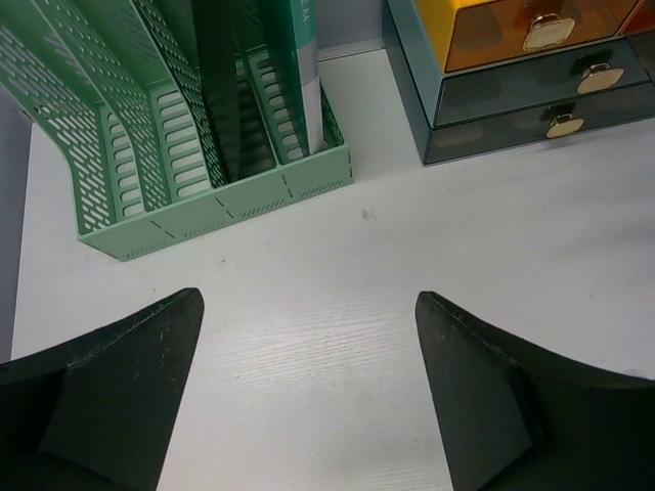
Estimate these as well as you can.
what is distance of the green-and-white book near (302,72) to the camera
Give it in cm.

33.2 cm, roughly.

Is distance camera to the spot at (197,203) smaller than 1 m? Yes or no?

yes

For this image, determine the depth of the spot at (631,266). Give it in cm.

The camera is 45.4 cm from the spot at (631,266).

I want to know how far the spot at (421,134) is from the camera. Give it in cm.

Its depth is about 49.7 cm.

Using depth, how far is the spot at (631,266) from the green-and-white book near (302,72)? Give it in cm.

Roughly 42.5 cm.

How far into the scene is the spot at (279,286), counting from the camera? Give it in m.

Close to 0.494 m.

